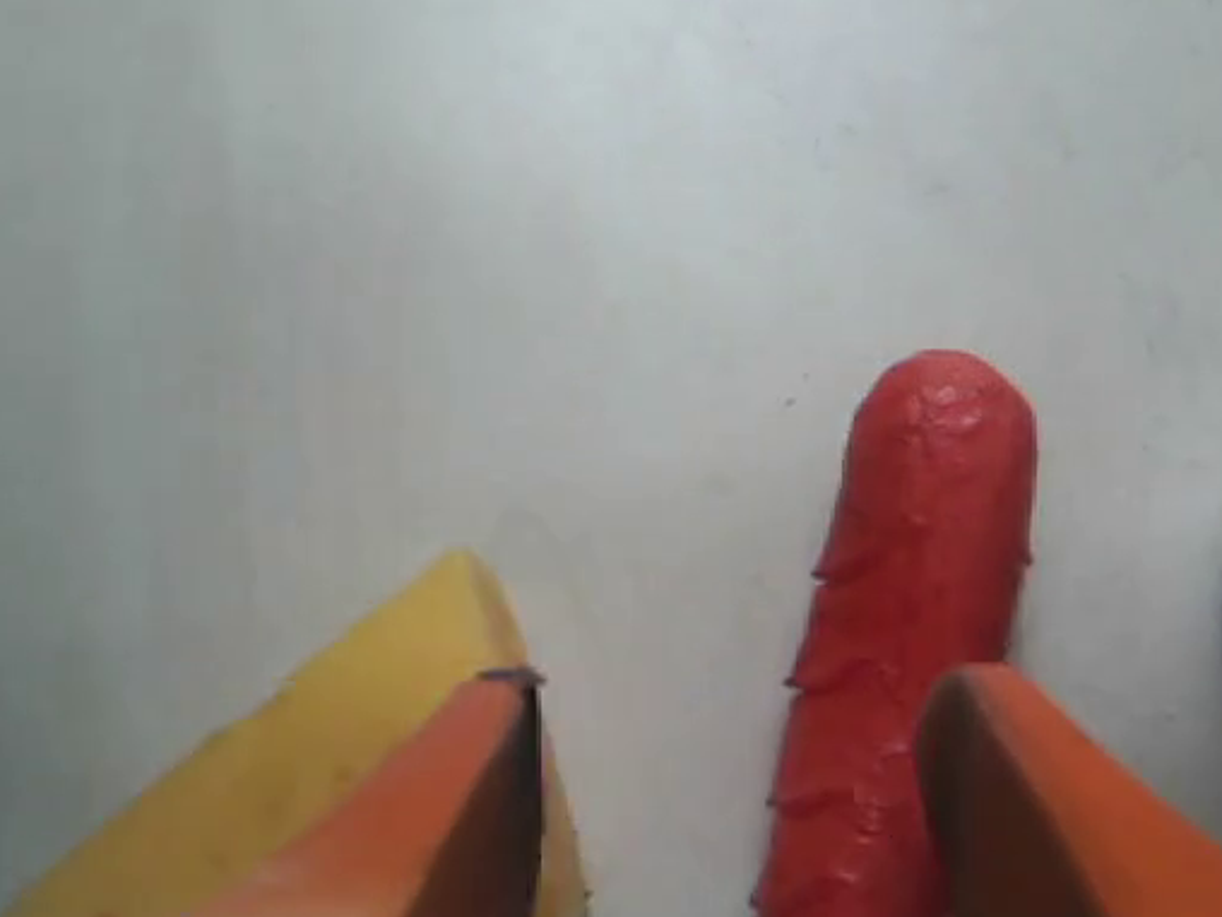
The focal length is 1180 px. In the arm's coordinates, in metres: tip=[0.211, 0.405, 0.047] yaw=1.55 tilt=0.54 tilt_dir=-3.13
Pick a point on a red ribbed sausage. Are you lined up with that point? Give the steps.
Red ribbed sausage: pixel (915, 636)
Spot straight below the gripper: (749, 722)
Gap right in the picture ~ 0.021 m
Gap up in the picture ~ 0.013 m
Picture right, in the arm's axes = (cos(yaw), sin(yaw)) = (cos(1.55), sin(1.55)) = (0.021, 1.000)
Picture up, in the arm's axes = (-sin(yaw), cos(yaw)) = (-1.000, 0.021)
Move = gap right * picture right + gap up * picture up = 0.021 * (0.021, 1.000) + 0.013 * (-1.000, 0.021) = (-0.013, 0.021) m
New position = tip + move = (0.211, 0.405) + (-0.013, 0.021) = (0.198, 0.426) m
Distance to move = sqrt((-0.013)**2 + 0.021**2) = 0.025 m
Lined up (within 0.02 m)? 0.025 >= 0.02, so no
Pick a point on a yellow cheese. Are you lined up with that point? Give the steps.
Yellow cheese: pixel (347, 754)
Spot straight below the gripper: (749, 722)
Gap right in the picture ~ -0.050 m
Gap up in the picture ~ -0.002 m
Picture right, in the arm's axes = (cos(yaw), sin(yaw)) = (cos(1.55), sin(1.55)) = (0.021, 1.000)
Picture up, in the arm's axes = (-sin(yaw), cos(yaw)) = (-1.000, 0.021)
Move = gap right * picture right + gap up * picture up = -0.050 * (0.021, 1.000) + (-0.002) * (-1.000, 0.021) = (0.001, -0.050) m
New position = tip + move = (0.211, 0.405) + (0.001, -0.050) = (0.212, 0.355) m
Distance to move = sqrt(0.001**2 + (-0.050)**2) = 0.050 m
Lined up (within 0.02 m)? 0.050 >= 0.02, so no
